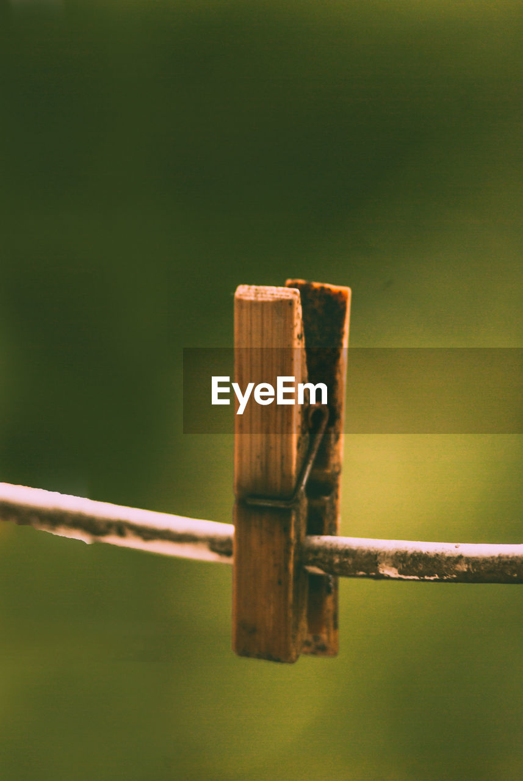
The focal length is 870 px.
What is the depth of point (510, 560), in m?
0.151
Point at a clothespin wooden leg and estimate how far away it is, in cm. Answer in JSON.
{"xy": [329, 454], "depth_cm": 17.0}
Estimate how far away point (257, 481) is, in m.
0.157
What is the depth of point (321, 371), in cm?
16.8
